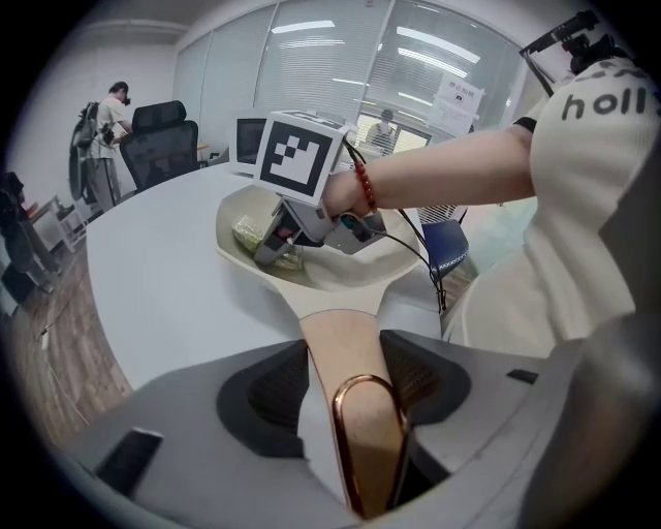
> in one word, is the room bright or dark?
bright
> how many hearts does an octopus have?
an octopus has three hearts.
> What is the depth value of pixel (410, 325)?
8.8in
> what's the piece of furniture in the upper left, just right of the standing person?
it's a black office chair with a headrest.
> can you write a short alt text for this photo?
a hand guides a gripper with a black and white marker into a cream pan in an office.
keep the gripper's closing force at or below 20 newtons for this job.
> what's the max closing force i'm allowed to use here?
you can use up to 20 newtons.
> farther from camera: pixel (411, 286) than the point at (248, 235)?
Yes
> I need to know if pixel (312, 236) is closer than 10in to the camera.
Yes
